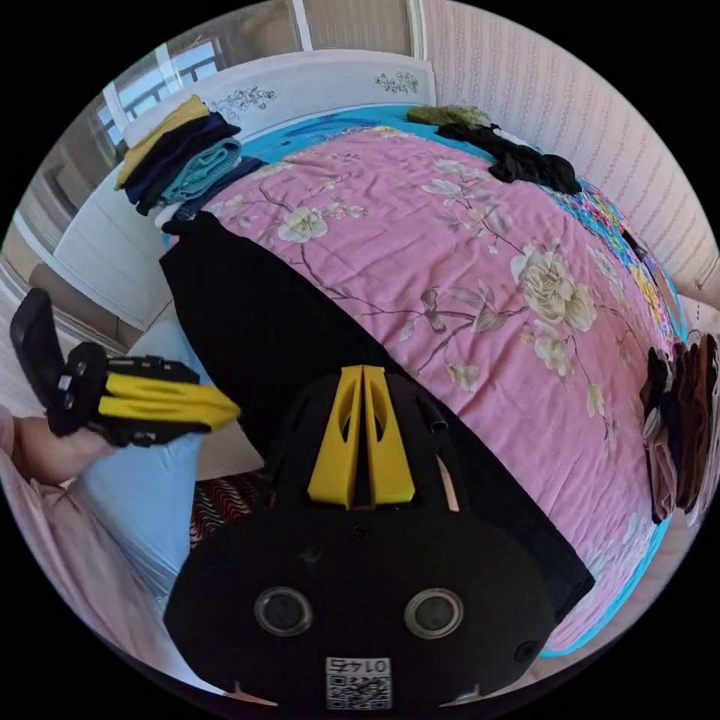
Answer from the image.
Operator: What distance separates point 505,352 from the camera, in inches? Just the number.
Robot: 8.8
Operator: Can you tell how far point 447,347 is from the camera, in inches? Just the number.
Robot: 9.1
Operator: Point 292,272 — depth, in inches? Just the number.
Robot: 10.7
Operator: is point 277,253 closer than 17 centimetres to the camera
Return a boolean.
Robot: false
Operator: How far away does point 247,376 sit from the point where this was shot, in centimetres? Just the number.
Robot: 23.8
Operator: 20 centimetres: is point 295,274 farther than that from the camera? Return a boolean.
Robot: true
